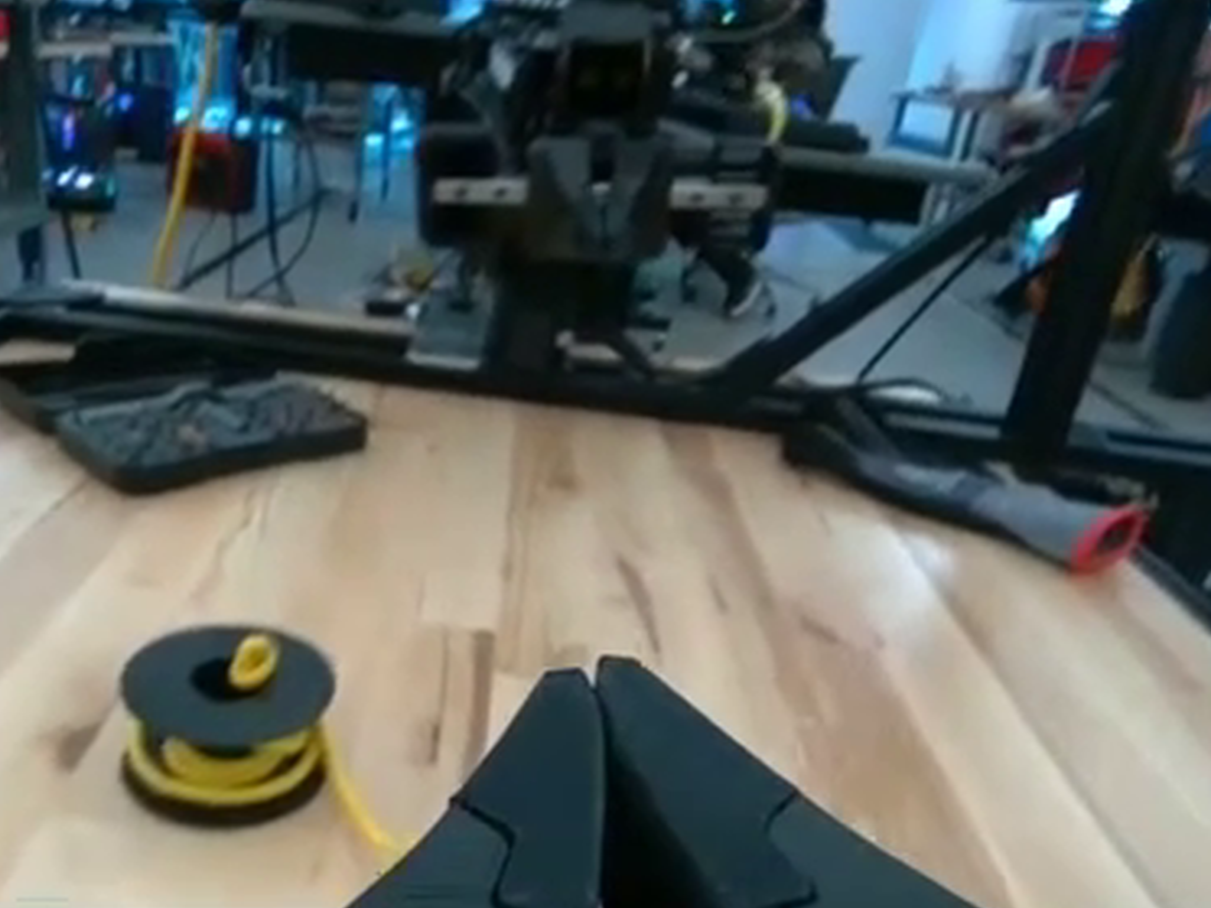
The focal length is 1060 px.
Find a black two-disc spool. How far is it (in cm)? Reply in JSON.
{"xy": [229, 685], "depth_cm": 34.0}
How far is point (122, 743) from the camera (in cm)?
35.8
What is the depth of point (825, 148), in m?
1.086
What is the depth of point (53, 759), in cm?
34.5
